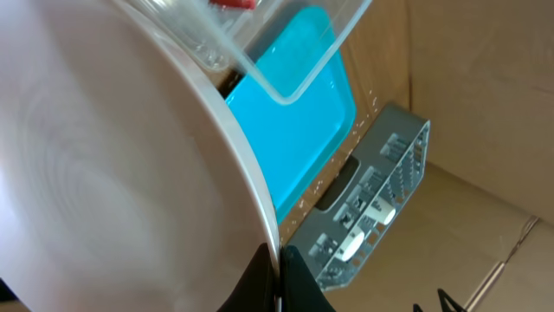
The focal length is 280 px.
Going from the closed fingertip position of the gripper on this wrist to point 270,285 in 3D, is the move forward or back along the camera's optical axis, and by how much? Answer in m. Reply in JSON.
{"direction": "back", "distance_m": 0.026}

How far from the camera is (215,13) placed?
0.25 metres

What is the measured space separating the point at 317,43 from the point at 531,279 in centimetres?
108.0

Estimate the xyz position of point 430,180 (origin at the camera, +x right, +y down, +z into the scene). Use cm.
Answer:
(60.1, 9.4, 110.0)

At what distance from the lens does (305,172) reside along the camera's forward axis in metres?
0.55

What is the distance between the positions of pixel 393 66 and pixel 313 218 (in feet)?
1.25

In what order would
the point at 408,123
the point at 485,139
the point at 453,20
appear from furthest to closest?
1. the point at 485,139
2. the point at 408,123
3. the point at 453,20

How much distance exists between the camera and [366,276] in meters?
1.09

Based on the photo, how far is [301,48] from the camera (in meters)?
0.35

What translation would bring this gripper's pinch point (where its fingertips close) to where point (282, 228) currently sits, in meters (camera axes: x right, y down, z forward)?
(0.011, 0.119, 0.507)

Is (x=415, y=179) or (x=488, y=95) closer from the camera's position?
(x=488, y=95)

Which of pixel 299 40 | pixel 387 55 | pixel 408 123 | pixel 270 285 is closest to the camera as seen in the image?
pixel 270 285

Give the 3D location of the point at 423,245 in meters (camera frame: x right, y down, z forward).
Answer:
(0.545, 0.332, 1.043)

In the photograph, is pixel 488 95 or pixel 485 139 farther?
pixel 485 139

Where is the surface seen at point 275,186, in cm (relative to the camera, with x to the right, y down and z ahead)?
(-0.4, 5.2, 48.7)

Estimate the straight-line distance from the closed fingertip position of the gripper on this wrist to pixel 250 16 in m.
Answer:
0.25

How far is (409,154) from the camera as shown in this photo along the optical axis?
721 mm

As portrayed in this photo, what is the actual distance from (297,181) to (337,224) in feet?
0.58

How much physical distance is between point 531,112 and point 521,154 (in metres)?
0.19

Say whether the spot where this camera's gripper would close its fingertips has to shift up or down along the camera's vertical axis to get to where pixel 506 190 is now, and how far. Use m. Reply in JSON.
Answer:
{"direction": "down", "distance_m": 0.075}

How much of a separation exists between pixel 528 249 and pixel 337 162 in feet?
2.65

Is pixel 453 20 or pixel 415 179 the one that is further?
pixel 415 179

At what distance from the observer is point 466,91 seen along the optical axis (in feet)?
2.01

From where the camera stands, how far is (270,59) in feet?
1.06

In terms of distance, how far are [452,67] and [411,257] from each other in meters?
0.75

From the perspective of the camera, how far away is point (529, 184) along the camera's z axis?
30.57 inches

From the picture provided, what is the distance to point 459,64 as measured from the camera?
0.56m
